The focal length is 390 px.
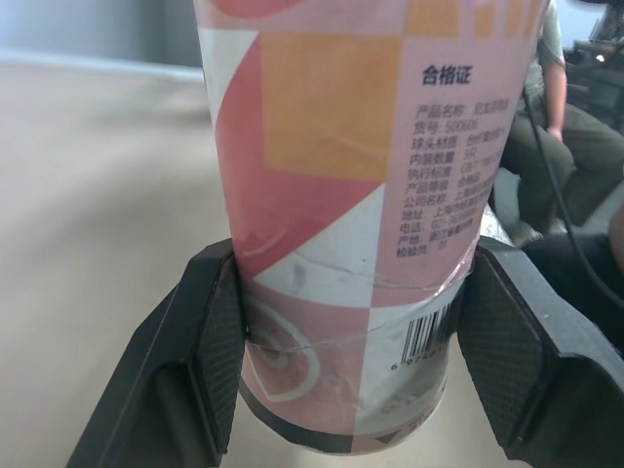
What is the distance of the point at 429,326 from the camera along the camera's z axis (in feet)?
0.238

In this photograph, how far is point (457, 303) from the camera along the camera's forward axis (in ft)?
0.255

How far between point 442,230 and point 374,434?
0.154 ft

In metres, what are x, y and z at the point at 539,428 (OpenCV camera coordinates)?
(0.037, 0.032, 0.062)

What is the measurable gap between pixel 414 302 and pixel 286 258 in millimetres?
24

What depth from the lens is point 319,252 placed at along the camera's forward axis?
0.063m

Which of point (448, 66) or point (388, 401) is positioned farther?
point (388, 401)

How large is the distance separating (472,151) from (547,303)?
0.093ft

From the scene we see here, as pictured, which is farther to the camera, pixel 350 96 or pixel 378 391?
pixel 378 391

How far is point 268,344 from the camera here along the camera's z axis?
0.079m

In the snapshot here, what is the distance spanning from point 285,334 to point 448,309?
3.2 cm

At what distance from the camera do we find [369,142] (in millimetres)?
56

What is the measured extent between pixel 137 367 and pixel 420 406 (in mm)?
59

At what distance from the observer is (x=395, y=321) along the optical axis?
69 millimetres

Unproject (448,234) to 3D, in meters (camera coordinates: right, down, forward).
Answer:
(0.023, 0.000, 0.064)

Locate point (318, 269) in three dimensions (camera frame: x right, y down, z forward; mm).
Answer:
(1, 6, 65)

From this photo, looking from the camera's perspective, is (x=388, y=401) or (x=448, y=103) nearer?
(x=448, y=103)

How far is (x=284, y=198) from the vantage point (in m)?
0.062

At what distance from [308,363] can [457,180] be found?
0.143 feet

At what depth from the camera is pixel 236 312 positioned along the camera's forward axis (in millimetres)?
79

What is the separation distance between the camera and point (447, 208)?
2.44 inches
